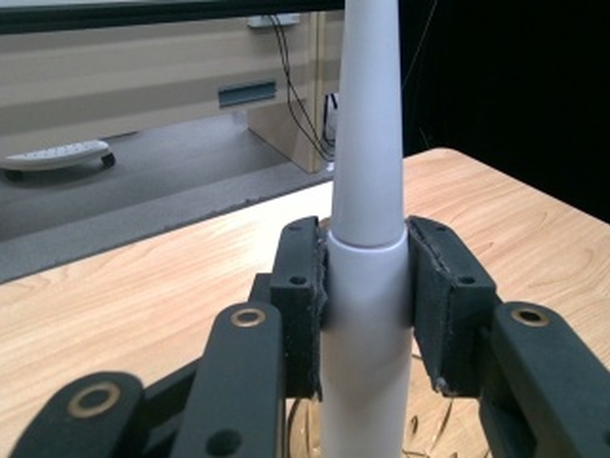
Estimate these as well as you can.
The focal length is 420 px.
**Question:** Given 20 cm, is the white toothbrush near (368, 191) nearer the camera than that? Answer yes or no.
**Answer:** yes

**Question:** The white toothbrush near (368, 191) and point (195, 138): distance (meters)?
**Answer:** 1.963 m

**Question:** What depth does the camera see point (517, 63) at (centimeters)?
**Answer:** 107.3 cm

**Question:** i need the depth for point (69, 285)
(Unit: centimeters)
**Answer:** 34.6 cm

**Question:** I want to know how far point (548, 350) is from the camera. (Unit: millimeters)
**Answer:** 61 mm

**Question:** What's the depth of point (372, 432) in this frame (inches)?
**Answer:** 4.2 in

